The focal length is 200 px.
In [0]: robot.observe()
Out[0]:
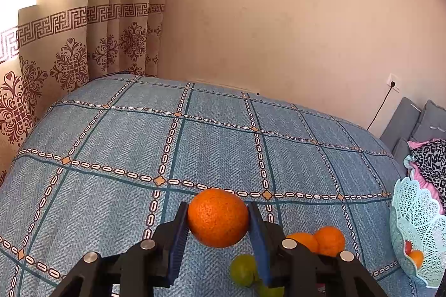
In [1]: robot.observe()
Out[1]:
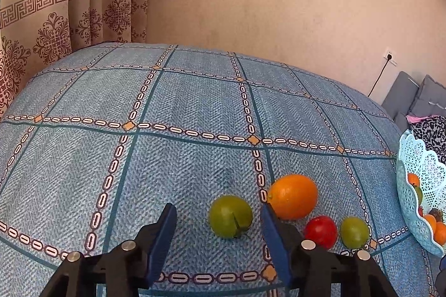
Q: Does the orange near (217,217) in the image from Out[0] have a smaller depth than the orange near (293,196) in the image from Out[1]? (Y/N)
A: Y
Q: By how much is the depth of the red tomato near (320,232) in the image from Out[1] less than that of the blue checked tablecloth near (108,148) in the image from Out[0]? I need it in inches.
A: 3.9 inches
